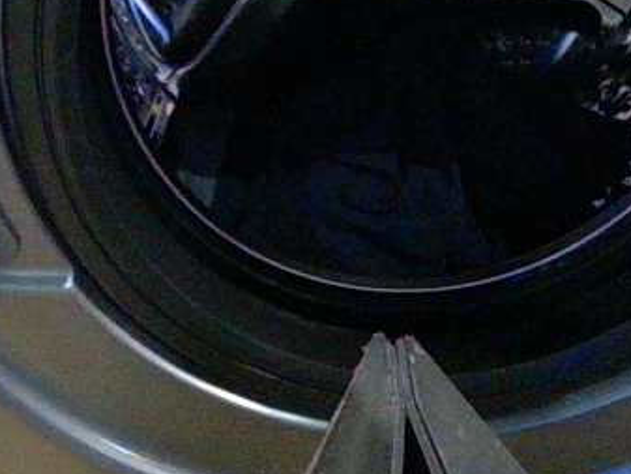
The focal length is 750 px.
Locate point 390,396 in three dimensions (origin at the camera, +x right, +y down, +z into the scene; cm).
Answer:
(0.8, 1.8, 8.5)

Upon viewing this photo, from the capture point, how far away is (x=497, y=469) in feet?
0.241

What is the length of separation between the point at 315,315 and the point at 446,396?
0.375 metres

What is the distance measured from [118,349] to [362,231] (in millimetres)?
227

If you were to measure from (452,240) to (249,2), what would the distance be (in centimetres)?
27.4

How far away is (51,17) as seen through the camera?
0.898 ft

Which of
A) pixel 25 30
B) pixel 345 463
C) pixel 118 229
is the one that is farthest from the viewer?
pixel 118 229

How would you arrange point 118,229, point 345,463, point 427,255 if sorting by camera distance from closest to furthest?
1. point 345,463
2. point 118,229
3. point 427,255

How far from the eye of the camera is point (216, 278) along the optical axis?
1.345 ft

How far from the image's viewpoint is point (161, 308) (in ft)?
1.185

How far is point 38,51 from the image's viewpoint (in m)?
0.280

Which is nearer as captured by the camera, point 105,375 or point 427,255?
point 105,375

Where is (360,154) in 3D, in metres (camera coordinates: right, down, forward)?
(0.035, -0.064, 0.584)

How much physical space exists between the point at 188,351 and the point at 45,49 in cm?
16.7

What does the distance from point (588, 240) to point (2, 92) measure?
0.333 meters

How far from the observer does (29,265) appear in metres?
0.337

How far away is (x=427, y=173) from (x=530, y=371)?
7.83 inches

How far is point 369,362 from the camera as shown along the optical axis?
0.093 meters

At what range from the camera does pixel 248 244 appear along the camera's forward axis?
1.573 feet

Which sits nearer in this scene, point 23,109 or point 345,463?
point 345,463

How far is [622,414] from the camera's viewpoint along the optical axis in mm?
413

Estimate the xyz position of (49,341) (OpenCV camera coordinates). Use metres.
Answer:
(-0.129, 0.051, 0.360)
